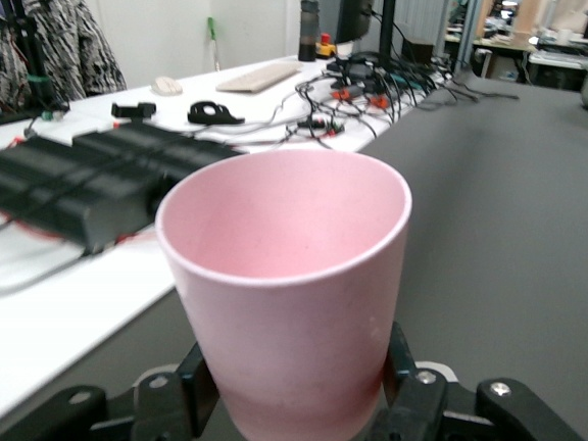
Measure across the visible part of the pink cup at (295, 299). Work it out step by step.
Physical span ≈ 5.4 cm
Endpoints: (182, 299), (395, 299)
Span in the image = 395 - 182 = 213 px
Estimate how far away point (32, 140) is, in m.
0.55
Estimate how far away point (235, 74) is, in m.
1.32
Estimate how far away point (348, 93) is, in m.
1.10
